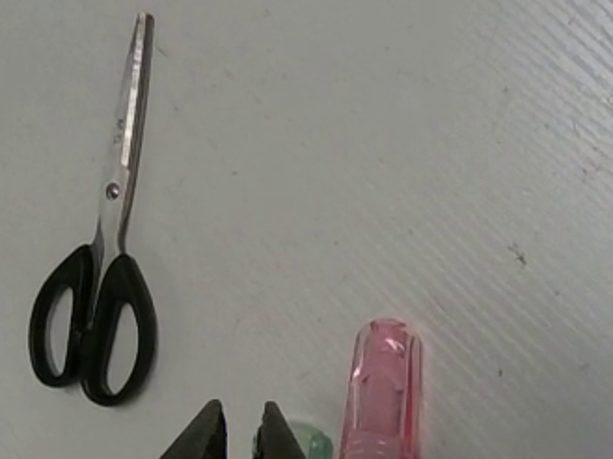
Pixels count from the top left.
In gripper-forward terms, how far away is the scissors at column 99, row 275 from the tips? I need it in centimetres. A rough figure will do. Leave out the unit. 13
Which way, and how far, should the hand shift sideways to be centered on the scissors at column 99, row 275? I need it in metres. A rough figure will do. left: 0.07
